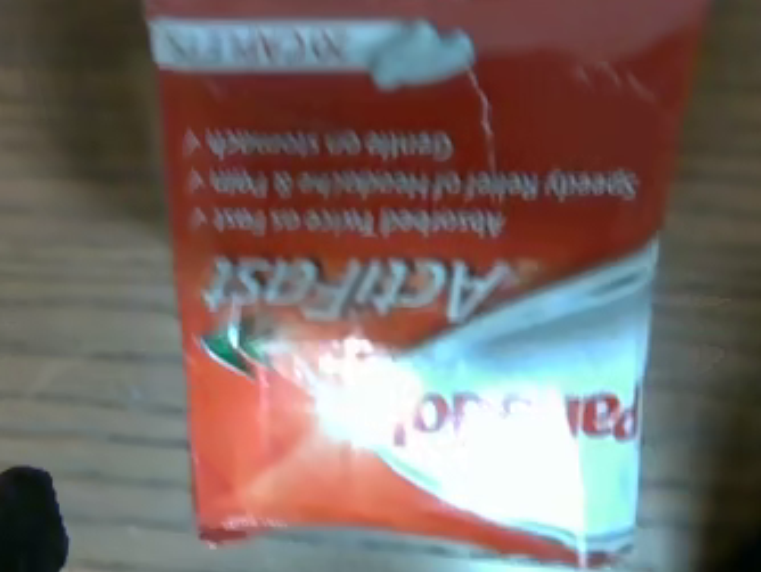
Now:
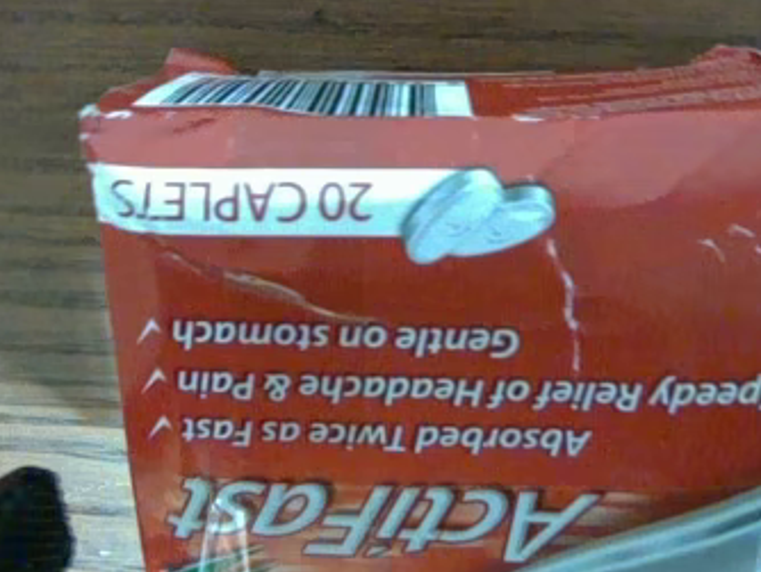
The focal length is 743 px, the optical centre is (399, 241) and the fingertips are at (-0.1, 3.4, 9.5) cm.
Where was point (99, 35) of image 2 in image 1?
out of view
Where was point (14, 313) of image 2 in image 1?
[70, 186]
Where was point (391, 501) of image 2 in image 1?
[364, 274]
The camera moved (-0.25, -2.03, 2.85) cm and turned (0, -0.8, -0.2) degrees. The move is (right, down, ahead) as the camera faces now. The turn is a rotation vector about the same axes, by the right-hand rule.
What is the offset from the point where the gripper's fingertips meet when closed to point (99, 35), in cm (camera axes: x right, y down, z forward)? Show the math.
In image 1: out of view, so can't triangulate
Estimated depth ≈ 9.3 cm
Right of the camera = (x - centre x) · depth / focal length = (99 - 399) · 9.3 / 743 = -3.8 cm
Down from the camera = (y - centre y) · depth / focal length = (35 - 241) · 9.3 / 743 = -2.6 cm
From the fingertips = (right, down, depth) - fingertips = (-3.8, -2.6, 9.3) - (-0.1, 3.4, 9.5) = (-3.7, -6.0, -0.2) cm
If I closed now, would that point be between the fingertips? no
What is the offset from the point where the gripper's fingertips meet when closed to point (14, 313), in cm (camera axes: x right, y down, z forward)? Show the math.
In image 1: (70, 186)
Lens distortion: small
With the camera's turn undone = (70, 186) rotated by (0, 0.8, 0.2) degrees = (83, 185)
Shift in y = 185 - 313 = -128 px
Pixels from centre = 185 - 241 = -56 px
Depth = (focal length · move down - pixels from centre · move ahead) / shift = (743 · (-2.03) - (-56) · 2.85) / (-128) = (-1508.29 - (-159.6)) / (-128) = -1348.69 / (-128) = 10.5 cm
Right of the camera = (x - centre x) · depth / focal length = (14 - 399) · 10.5 / 743 = -5.4 cm
Down from the camera = (y - centre y) · depth / focal length = (313 - 241) · 10.5 / 743 = 1.0 cm
From the fingertips = (right, down, depth) - fingertips = (-5.4, 1.0, 10.5) - (-0.1, 3.4, 9.5) = (-5.3, -2.4, 1.0) cm
If I closed now, would that point be between the fingertips? no
